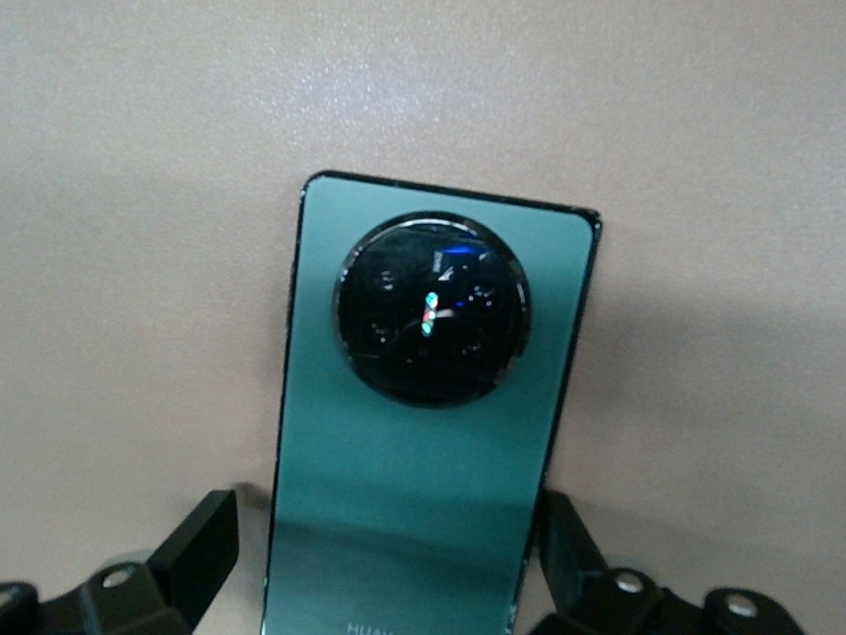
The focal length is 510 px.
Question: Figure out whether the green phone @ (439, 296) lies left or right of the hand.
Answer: right

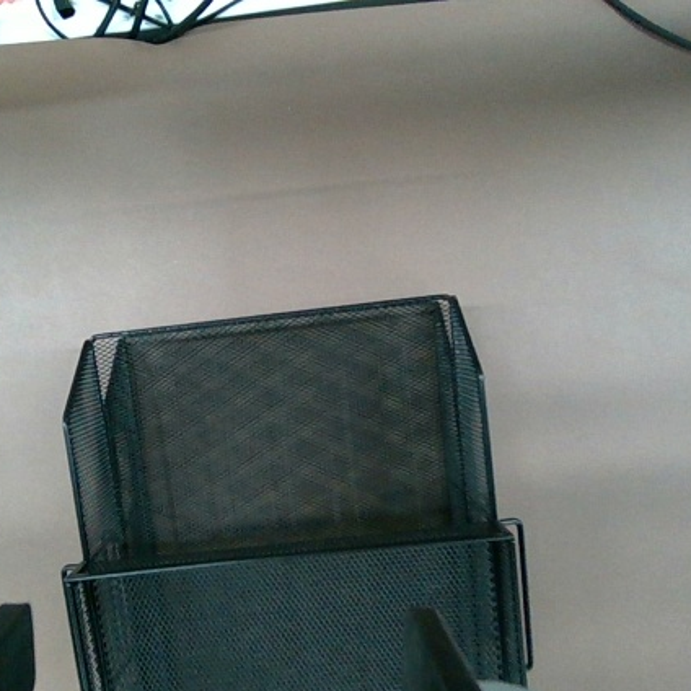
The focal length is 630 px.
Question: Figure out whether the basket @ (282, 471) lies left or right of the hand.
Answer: right

